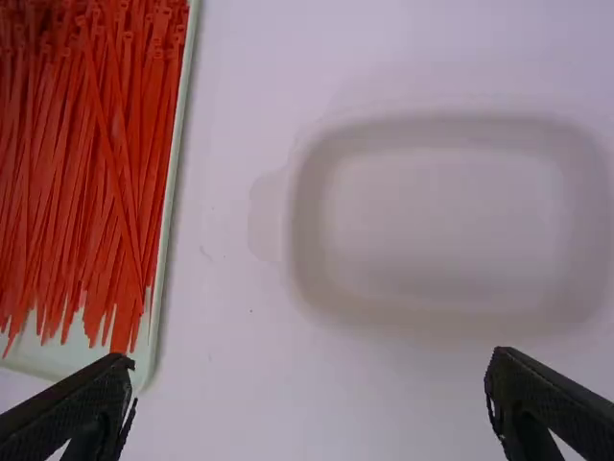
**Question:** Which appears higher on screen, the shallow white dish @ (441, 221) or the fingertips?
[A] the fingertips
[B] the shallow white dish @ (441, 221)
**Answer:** B

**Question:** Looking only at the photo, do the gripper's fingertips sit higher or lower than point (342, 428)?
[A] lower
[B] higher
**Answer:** B

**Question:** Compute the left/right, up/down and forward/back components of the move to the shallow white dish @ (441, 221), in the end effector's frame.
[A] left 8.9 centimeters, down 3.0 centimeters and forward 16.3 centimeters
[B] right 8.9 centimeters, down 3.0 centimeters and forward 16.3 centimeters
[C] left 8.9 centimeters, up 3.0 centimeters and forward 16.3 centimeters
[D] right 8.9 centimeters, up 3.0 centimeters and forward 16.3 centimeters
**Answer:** B

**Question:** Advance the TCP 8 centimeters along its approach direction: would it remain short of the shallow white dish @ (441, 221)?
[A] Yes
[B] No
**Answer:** A

